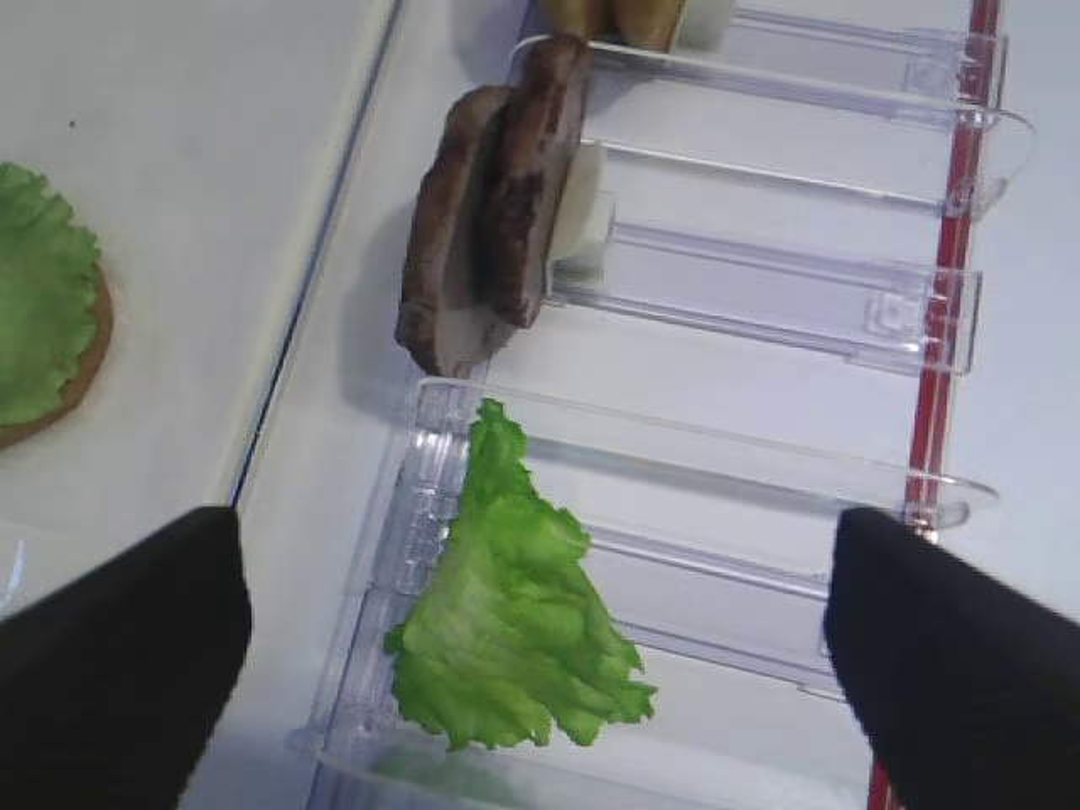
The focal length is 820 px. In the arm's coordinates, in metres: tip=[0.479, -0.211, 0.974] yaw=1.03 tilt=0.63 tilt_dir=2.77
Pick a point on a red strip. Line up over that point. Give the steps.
Red strip: pixel (940, 338)
Spot straight below the gripper: (578, 599)
Gap right in the image ≈ 0.123 m
Gap up in the image ≈ 0.091 m
Image right, in the arm's axes = (cos(yaw), sin(yaw)) = (cos(1.03), sin(1.03)) = (0.515, 0.857)
Image up, in the arm's axes = (-sin(yaw), cos(yaw)) = (-0.857, 0.515)
Move = gap right · image right + gap up · image up = 0.123 · (0.515, 0.857) + 0.091 · (-0.857, 0.515) = (-0.015, 0.152) m
Goal = tip + move = (0.479, -0.211) + (-0.015, 0.152) = (0.464, -0.059) m
Length of the move = √((-0.015)² + 0.152²) = 0.153 m
Already lined up (within 0.02 m)? 0.153 ≥ 0.02, so no
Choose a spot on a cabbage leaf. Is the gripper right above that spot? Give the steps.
Cabbage leaf: pixel (515, 626)
Spot straight below the gripper: (578, 599)
Gap right in the image ≈ -0.018 m
Gap up in the image ≈ -0.007 m
Image right, in the arm's axes = (cos(yaw), sin(yaw)) = (cos(1.03), sin(1.03)) = (0.515, 0.857)
Image up, in the arm's axes = (-sin(yaw), cos(yaw)) = (-0.857, 0.515)
Move = gap right · image right + gap up · image up = -0.018 · (0.515, 0.857) + (-0.007) · (-0.857, 0.515) = (-0.003, -0.019) m
Goal = tip + move = (0.479, -0.211) + (-0.003, -0.019) = (0.476, -0.230) m
Length of the move = √((-0.003)² + (-0.019)²) = 0.019 m
Lined up (within 0.02 m)? 0.019 < 0.02, so yes
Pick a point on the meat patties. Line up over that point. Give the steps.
Meat patties: pixel (491, 228)
Spot straight below the gripper: (578, 599)
Gap right in the image ≈ -0.024 m
Gap up in the image ≈ 0.099 m
Image right, in the arm's axes = (cos(yaw), sin(yaw)) = (cos(1.03), sin(1.03)) = (0.515, 0.857)
Image up, in the arm's axes = (-sin(yaw), cos(yaw)) = (-0.857, 0.515)
Move = gap right · image right + gap up · image up = -0.024 · (0.515, 0.857) + 0.099 · (-0.857, 0.515) = (-0.097, 0.030) m
Goal = tip + move = (0.479, -0.211) + (-0.097, 0.030) = (0.382, -0.181) m
Length of the move = √((-0.097)² + 0.030²) = 0.102 m
Already lined up (within 0.02 m)? 0.102 ≥ 0.02, so no
